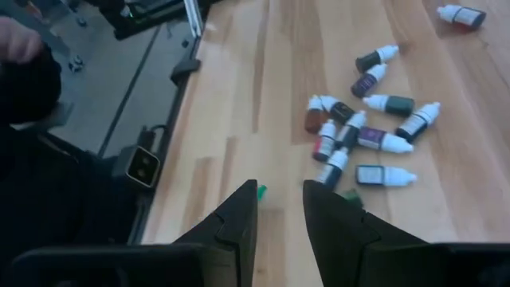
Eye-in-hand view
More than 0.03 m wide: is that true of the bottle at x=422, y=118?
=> no
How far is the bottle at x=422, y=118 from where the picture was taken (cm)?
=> 23.9 cm
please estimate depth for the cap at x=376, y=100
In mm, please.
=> 269 mm
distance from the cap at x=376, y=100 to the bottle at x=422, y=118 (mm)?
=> 47 mm
